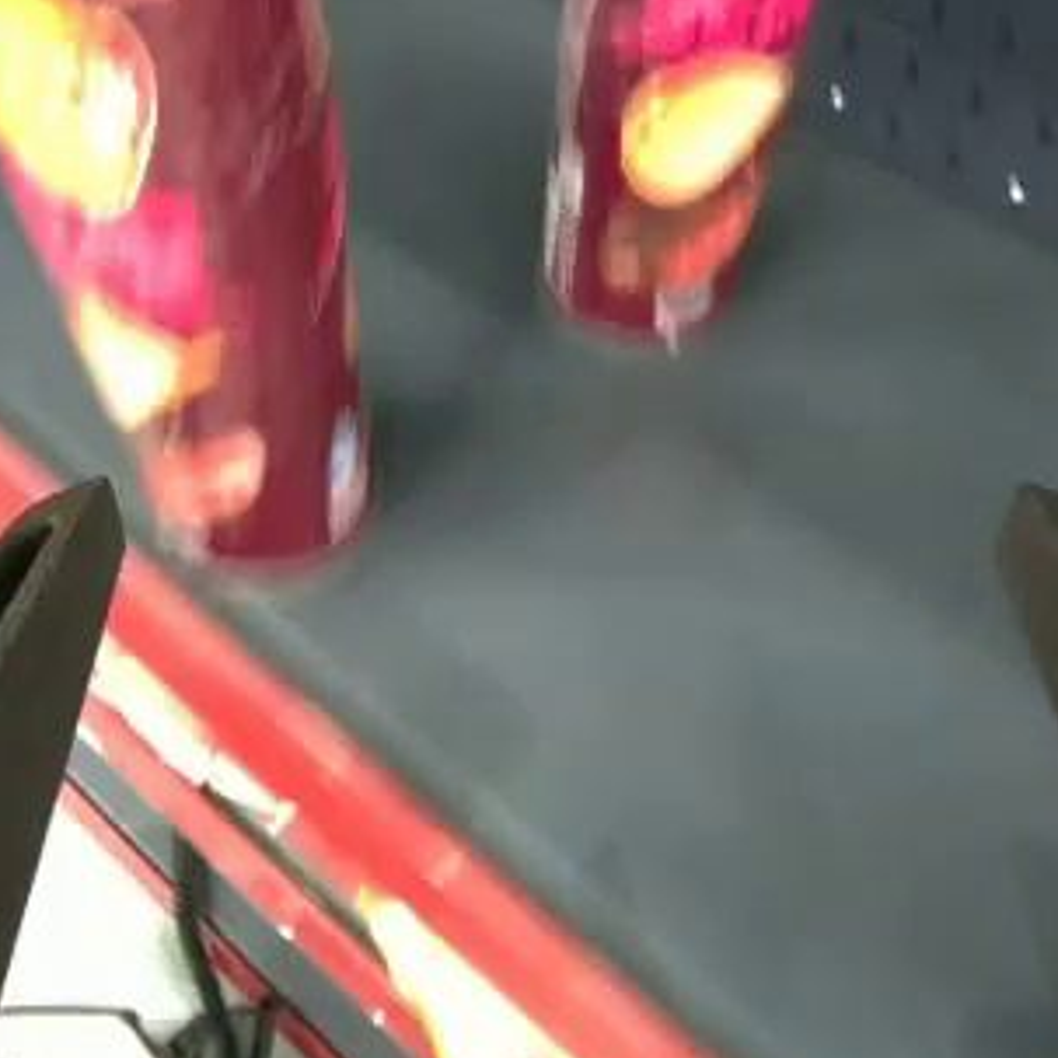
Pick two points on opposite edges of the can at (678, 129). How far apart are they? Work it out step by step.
Physical span ≈ 5.8 cm
Edge pixels: (561, 119), (773, 138)
Apparent span = √((773 - 561)² + (138 - 119)²) = 213 px
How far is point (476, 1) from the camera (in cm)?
46.9
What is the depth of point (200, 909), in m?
1.110
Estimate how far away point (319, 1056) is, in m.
1.064
